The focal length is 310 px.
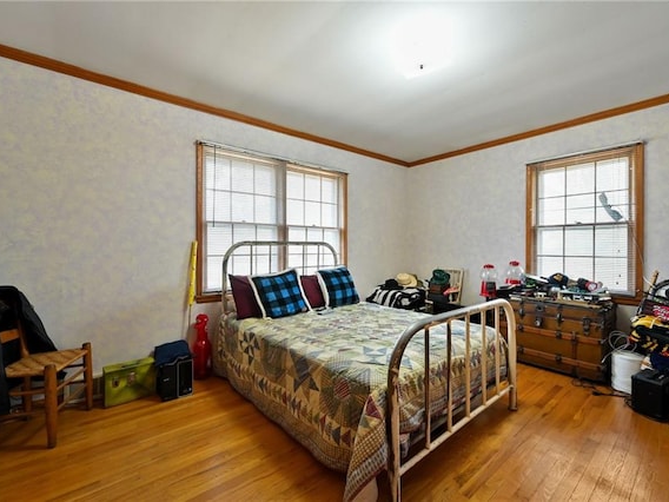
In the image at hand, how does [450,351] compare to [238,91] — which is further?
[238,91]

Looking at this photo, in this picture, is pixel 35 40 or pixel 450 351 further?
pixel 35 40

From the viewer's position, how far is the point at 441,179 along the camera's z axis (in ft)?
14.7

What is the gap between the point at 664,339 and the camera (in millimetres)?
2319

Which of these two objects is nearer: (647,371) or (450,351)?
(450,351)

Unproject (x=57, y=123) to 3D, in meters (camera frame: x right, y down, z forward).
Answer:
(-2.07, -0.96, 2.36)

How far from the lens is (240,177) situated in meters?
3.32

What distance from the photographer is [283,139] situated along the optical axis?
356cm

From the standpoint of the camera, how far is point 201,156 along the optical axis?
9.86ft

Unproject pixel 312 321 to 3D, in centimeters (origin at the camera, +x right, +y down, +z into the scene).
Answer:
(-18, 60, 266)

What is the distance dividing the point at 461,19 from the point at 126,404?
3.52 m

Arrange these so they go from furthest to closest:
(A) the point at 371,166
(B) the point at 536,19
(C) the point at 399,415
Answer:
(A) the point at 371,166, (B) the point at 536,19, (C) the point at 399,415

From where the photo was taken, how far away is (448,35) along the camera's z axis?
1.99 m

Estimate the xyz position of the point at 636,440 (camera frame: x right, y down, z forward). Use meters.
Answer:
(1.86, 1.16, 1.90)

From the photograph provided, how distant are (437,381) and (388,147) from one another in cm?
333

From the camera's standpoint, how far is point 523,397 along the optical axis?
2.49 metres

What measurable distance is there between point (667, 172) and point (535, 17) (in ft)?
6.99

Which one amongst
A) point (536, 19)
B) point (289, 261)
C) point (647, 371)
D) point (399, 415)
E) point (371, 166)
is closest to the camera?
point (399, 415)

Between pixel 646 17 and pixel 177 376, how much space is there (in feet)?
13.0

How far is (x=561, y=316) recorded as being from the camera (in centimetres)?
293

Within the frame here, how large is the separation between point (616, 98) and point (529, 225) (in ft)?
4.53

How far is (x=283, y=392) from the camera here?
1997 mm

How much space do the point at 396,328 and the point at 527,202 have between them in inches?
95.5
